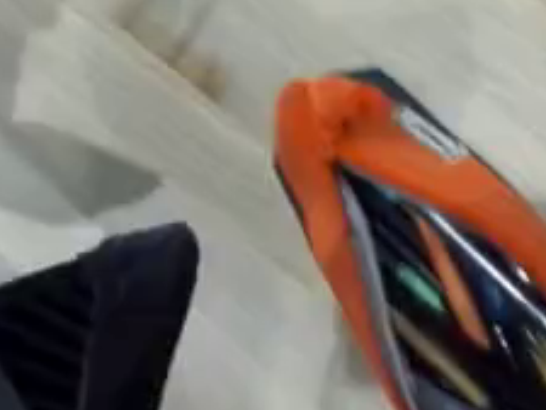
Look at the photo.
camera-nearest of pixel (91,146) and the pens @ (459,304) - The pens @ (459,304).
